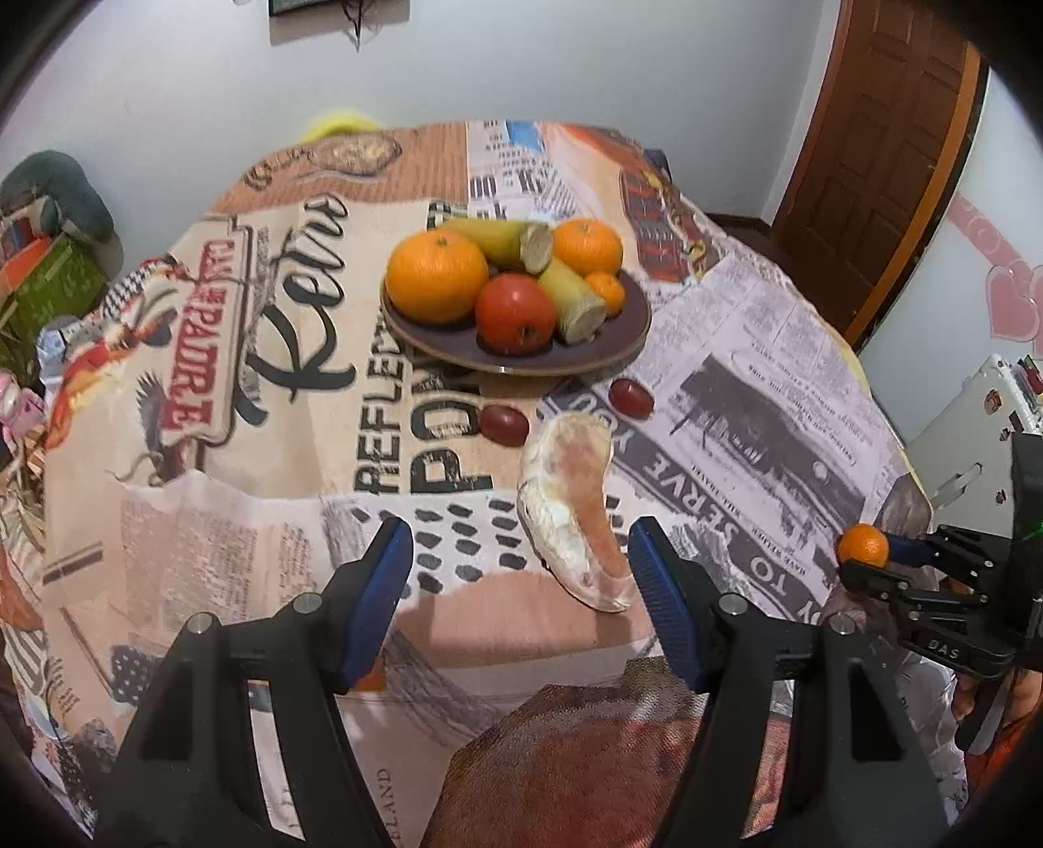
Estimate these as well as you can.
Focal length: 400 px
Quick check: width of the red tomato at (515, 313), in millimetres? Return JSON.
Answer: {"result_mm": 47}
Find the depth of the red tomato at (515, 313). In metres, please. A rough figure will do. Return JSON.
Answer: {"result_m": 0.22}
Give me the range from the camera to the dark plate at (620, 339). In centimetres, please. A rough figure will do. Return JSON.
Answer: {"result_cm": 25}
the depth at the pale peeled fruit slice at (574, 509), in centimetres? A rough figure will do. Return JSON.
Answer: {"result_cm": 18}
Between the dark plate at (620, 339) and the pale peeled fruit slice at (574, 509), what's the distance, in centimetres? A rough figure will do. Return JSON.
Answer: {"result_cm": 13}
